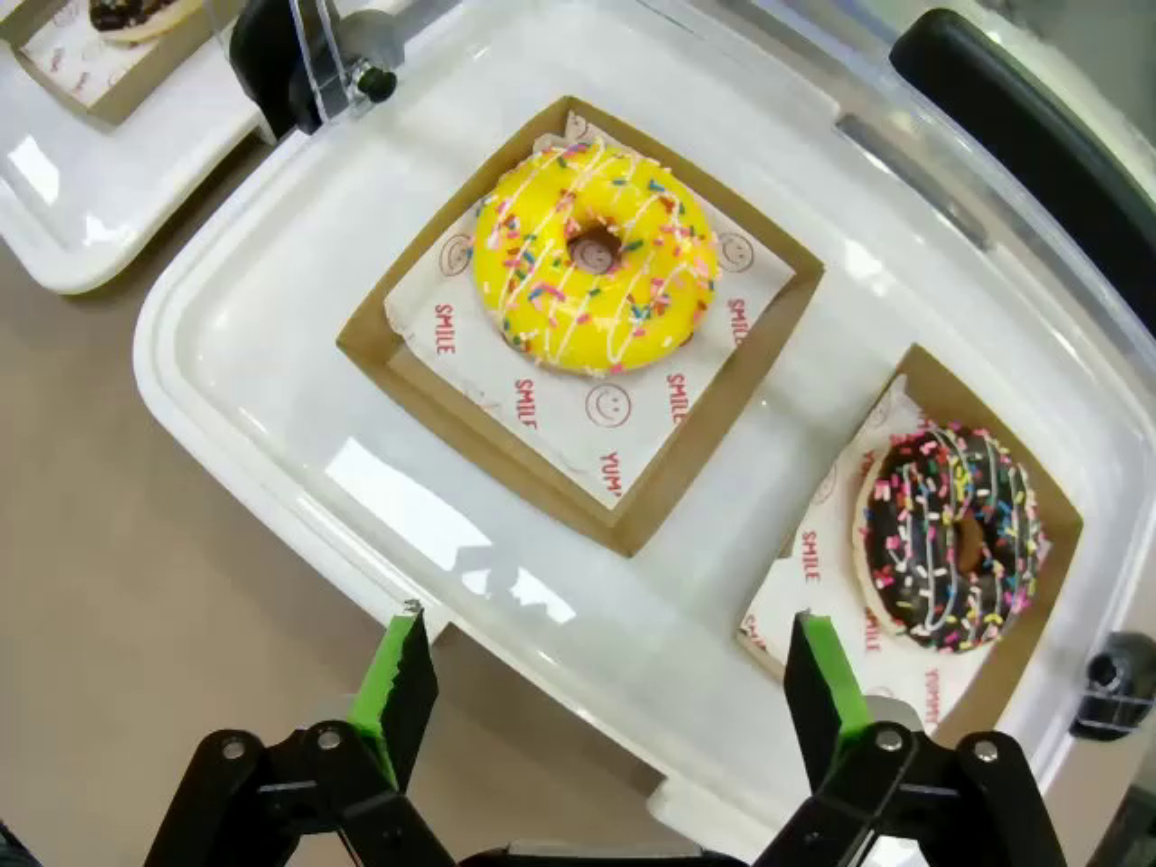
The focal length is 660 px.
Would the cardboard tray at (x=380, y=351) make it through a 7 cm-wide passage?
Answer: No
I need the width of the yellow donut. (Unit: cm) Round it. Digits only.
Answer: 9
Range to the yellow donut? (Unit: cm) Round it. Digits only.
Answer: 23
